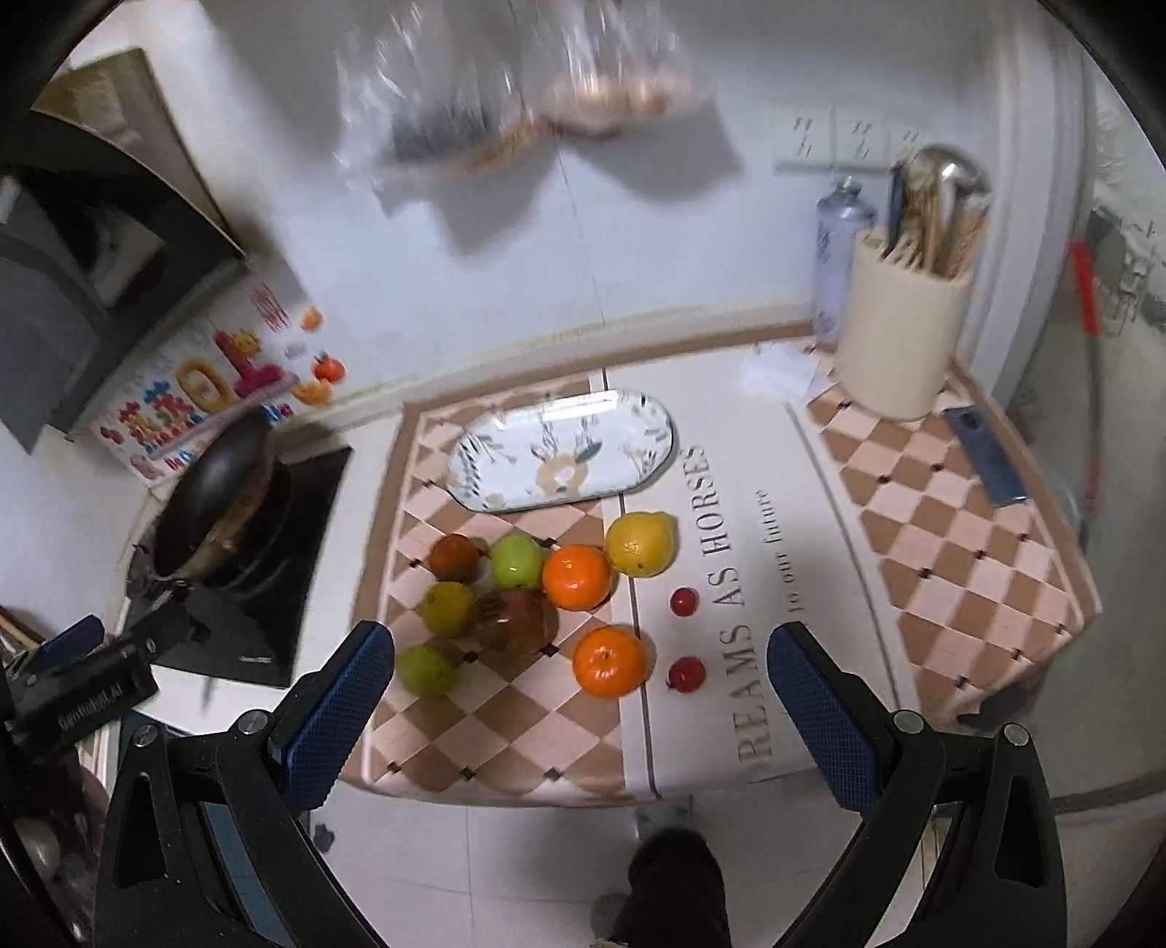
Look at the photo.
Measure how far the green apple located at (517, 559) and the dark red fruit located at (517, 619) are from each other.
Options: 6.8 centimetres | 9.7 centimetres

6.8 centimetres

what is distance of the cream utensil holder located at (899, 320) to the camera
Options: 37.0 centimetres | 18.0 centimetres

37.0 centimetres

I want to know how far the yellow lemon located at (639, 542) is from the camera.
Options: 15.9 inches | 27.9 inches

15.9 inches

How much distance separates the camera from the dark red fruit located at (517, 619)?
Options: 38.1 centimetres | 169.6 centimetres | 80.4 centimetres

38.1 centimetres

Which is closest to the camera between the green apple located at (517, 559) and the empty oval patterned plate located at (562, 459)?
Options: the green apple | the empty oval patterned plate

the green apple

